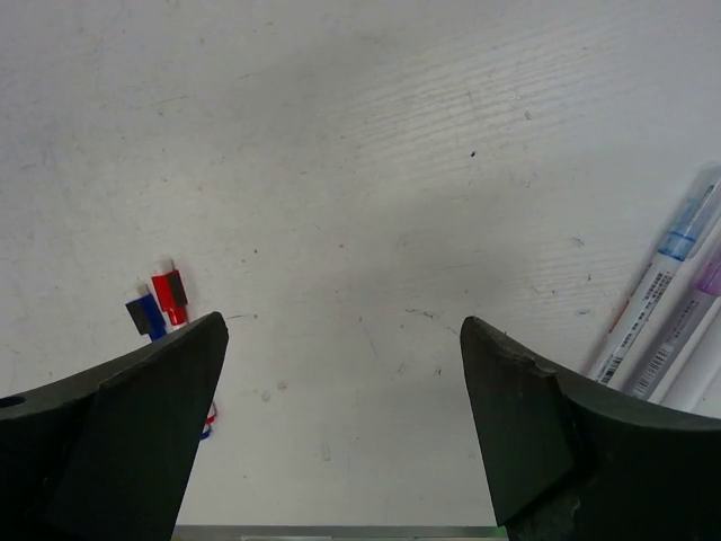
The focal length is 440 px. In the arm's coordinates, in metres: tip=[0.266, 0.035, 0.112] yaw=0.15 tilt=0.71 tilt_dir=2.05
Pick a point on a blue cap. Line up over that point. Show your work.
Blue cap: pixel (696, 219)
Where the gripper would land: (397, 269)
Error right in the image ≈ 0.139 m
Error up in the image ≈ 0.033 m
Image right, in the arm's axes = (cos(yaw), sin(yaw)) = (cos(0.15), sin(0.15)) = (0.989, 0.149)
Image up, in the arm's axes = (-sin(yaw), cos(yaw)) = (-0.149, 0.989)
Move = error right × image right + error up × image up = 0.139 × (0.989, 0.149) + 0.033 × (-0.149, 0.989) = (0.133, 0.053) m
Target = tip + move = (0.266, 0.035) + (0.133, 0.053) = (0.399, 0.088) m
Distance to move = √(0.133² + 0.053²) = 0.143 m
Lined up already (within 0.02 m)? 0.143 ≥ 0.02, so no
